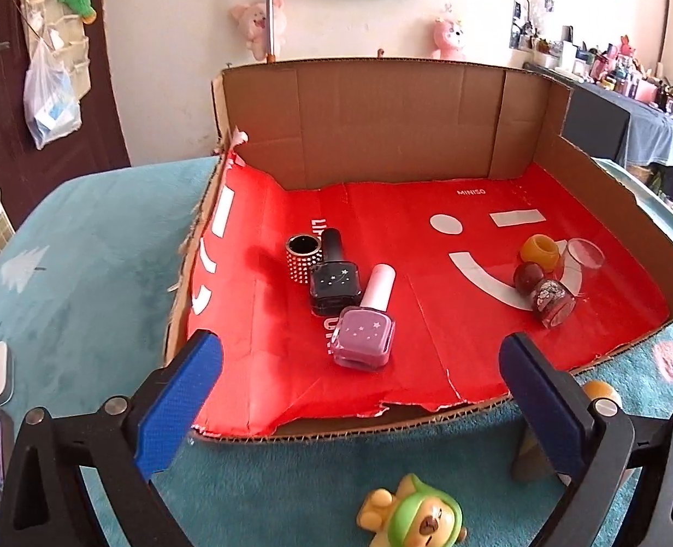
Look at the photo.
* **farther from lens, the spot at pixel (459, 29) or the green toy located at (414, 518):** The spot at pixel (459, 29).
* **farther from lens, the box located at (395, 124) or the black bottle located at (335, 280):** The box.
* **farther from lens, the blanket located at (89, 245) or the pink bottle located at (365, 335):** The blanket.
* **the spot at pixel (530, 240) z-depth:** 25.9 centimetres.
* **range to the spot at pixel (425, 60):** 26.0 centimetres.
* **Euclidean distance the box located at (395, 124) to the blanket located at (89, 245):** 35.2 centimetres.
